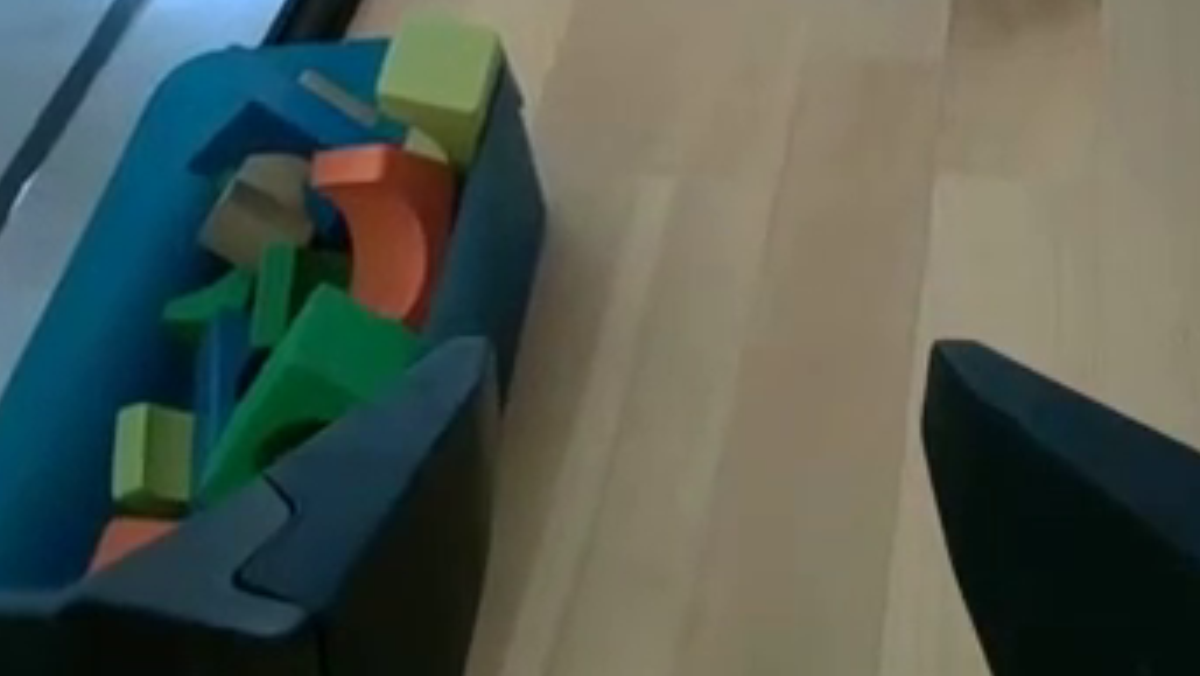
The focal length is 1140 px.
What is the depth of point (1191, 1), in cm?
36.5
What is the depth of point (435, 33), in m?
0.325
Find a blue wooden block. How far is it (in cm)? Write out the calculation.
Position in the image: (225, 352)
Endpoints: (192, 458), (236, 314)
Apparent size = √((236 - 192)² + (458 - 314)²) = 151 px
Actual size ≈ 4.5 cm
Depth = focal length × actual size / apparent size = 1140 × 4.5 / 151 = 34.0 cm
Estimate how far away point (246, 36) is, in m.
2.019
